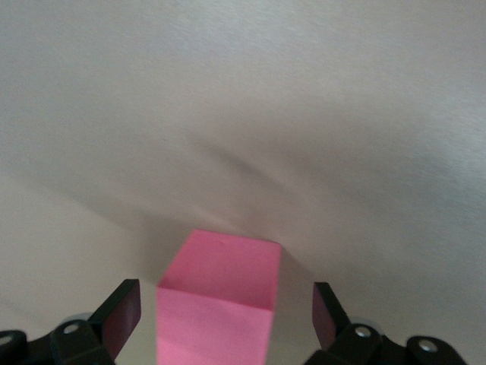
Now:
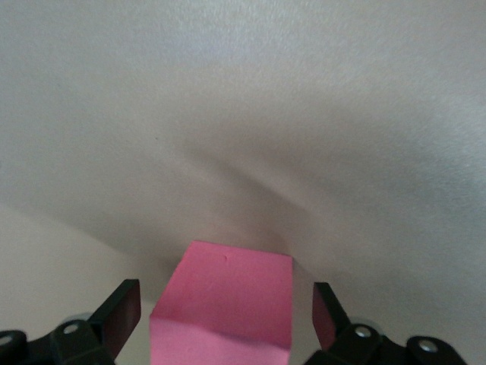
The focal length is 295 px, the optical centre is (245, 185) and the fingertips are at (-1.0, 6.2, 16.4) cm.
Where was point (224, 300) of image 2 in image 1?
[220, 277]
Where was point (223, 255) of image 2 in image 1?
[220, 242]
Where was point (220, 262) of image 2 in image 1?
[218, 247]
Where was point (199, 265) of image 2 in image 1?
[199, 249]
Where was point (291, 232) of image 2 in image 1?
[282, 222]
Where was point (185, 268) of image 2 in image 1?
[187, 251]
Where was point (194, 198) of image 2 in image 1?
[197, 188]
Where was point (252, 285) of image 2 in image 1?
[245, 266]
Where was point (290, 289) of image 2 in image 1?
[278, 271]
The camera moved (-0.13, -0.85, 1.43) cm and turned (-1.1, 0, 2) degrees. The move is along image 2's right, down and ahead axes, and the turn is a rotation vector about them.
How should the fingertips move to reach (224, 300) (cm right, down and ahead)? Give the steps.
In image 1: (220, 277)
Lens distortion: small
Corrected for the turn = (220, 277) rotated by (1.1, 0, -2) degrees = (223, 272)
Disparity in y = 272 - 300 = -28 px
Pixels from centre = 272 - 185 = 87 px
Depth = (focal length · move down - pixels from centre · move ahead) / disparity = (295 · (-0.85) - 87 · 1.43) / (-28) = (-250.75 - 124.41) / (-28) = -375.16 / (-28) = 13.4 cm
Right of the camera = (x - centre x) · depth / focal length = (224 - 245) · 13.4 / 295 = -1.0 cm
Down from the camera = (y - centre y) · depth / focal length = (300 - 185) · 13.4 / 295 = 5.2 cm
From the fingertips = (right, down, depth) - fingertips = (-1.0, 5.2, 13.4) - (-1.0, 6.2, 16.4) = (0.0, -1.0, -3.0) cm
Is that point where the fingertips would close? maybe
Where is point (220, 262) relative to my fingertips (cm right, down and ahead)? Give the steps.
In image 1: (218, 247)
Lens distortion: small
Corrected for the turn = (218, 247) rotated by (1.1, 0, -2) degrees = (220, 242)
Disparity in y = 242 - 262 = -20 px
Pixels from centre = 242 - 185 = 57 px
Depth = (focal length · move down - pixels from centre · move ahead) / disparity = (295 · (-0.85) - 57 · 1.43) / (-20) = (-250.75 - 81.51) / (-20) = -332.26 / (-20) = 16.6 cm
Right of the camera = (x - centre x) · depth / focal length = (220 - 245) · 16.6 / 295 = -1.4 cm
Down from the camera = (y - centre y) · depth / focal length = (262 - 185) · 16.6 / 295 = 4.3 cm
From the fingertips = (right, down, depth) - fingertips = (-1.4, 4.3, 16.6) - (-1.0, 6.2, 16.4) = (-0.4, -1.9, 0.2) cm
Is that point where the fingertips would close? no
